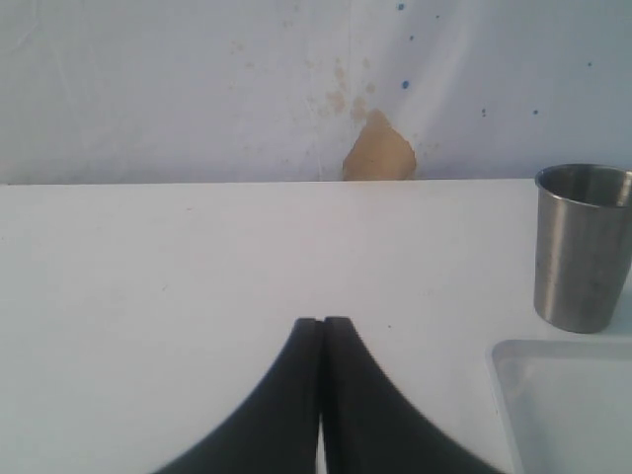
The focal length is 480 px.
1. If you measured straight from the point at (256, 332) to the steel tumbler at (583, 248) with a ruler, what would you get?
272 mm.
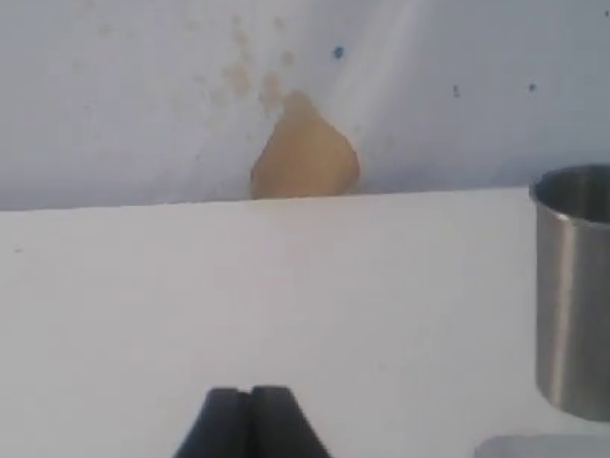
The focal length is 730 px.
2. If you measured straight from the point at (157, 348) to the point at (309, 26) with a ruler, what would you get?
368 mm.
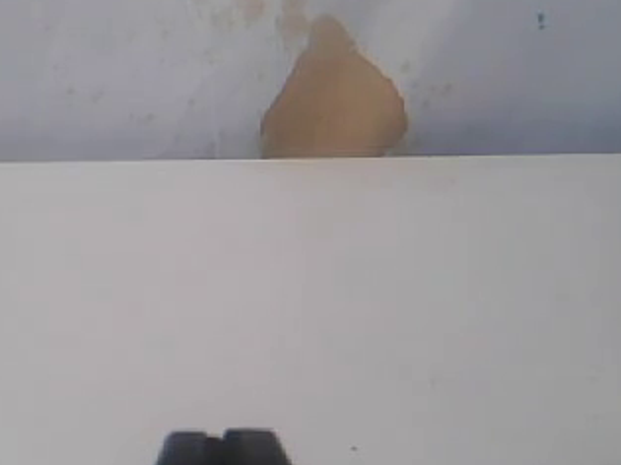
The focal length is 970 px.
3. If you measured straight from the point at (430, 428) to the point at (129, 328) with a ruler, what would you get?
171 mm.
